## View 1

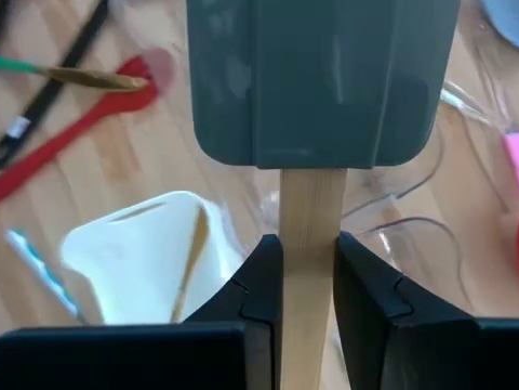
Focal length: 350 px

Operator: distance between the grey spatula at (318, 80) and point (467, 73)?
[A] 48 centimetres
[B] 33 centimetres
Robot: B
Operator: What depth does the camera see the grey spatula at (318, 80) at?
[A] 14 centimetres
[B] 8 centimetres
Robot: B
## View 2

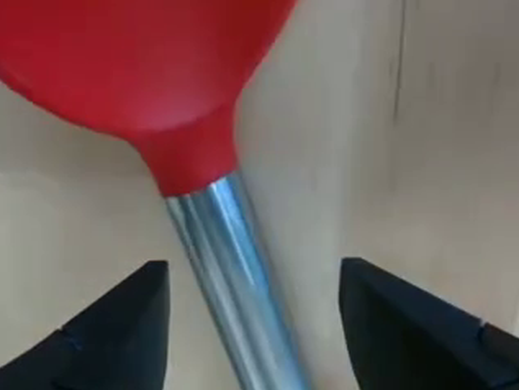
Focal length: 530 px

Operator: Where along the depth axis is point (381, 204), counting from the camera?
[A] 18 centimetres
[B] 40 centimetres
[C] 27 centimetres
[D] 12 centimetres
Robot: D
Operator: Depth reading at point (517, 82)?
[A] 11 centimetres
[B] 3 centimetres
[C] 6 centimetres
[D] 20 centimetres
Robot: A
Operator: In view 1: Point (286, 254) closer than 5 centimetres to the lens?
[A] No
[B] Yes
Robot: A
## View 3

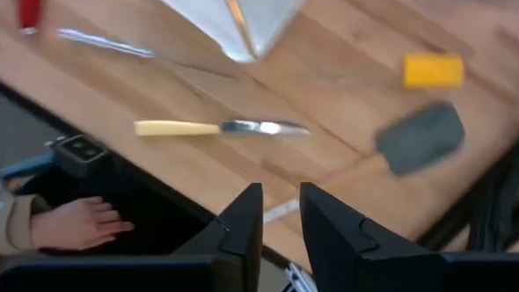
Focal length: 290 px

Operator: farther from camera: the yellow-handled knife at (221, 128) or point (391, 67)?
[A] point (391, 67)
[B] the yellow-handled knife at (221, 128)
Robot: B
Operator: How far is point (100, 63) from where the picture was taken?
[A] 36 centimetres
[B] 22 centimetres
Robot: A
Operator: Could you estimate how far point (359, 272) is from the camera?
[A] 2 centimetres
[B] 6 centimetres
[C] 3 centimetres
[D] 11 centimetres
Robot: B
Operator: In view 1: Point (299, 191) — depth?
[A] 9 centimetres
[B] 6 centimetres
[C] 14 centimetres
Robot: A
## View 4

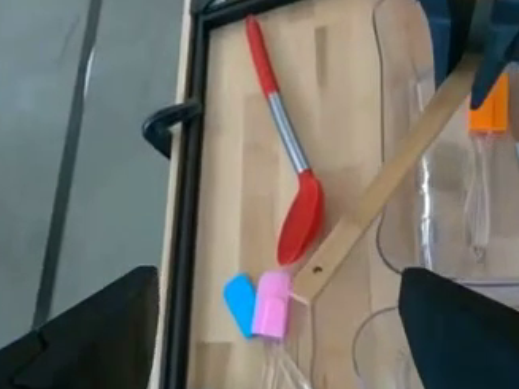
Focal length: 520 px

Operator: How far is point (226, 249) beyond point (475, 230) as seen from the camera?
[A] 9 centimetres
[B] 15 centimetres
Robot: A
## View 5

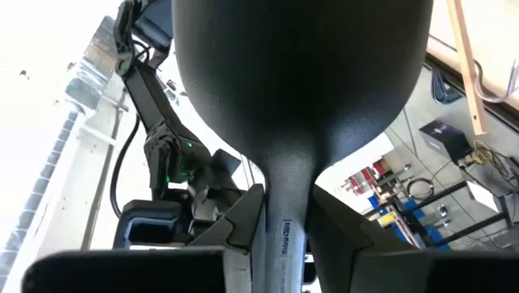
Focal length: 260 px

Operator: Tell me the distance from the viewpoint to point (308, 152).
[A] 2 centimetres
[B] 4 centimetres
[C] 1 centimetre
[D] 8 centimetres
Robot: D
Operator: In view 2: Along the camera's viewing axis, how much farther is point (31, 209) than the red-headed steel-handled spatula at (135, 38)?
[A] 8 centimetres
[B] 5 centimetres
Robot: B
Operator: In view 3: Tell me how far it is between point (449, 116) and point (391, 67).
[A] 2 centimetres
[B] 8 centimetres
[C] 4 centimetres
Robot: B
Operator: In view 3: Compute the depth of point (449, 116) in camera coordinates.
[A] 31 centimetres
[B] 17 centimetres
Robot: A
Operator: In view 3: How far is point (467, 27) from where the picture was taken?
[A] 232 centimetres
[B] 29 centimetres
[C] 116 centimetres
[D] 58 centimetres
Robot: B
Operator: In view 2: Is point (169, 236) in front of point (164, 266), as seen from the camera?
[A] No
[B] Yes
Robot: A
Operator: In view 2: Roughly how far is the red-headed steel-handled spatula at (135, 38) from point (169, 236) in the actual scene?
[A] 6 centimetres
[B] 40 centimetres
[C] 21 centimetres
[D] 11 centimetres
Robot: A
